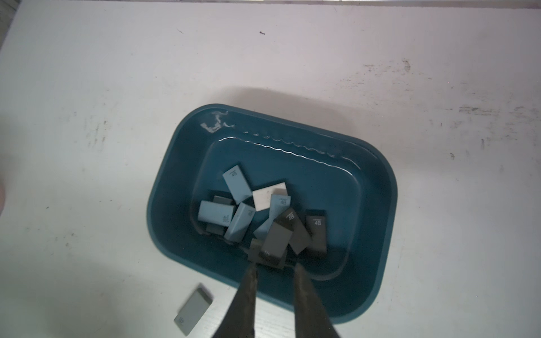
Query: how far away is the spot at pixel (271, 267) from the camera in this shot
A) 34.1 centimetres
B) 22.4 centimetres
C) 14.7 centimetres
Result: B
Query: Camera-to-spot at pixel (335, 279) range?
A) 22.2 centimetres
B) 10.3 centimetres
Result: A
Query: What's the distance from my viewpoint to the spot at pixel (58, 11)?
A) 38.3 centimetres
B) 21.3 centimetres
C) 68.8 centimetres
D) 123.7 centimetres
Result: A
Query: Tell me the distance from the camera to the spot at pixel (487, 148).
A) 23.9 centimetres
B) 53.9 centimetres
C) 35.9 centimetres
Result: A
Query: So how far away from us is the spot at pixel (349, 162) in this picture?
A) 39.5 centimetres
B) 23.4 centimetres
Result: B
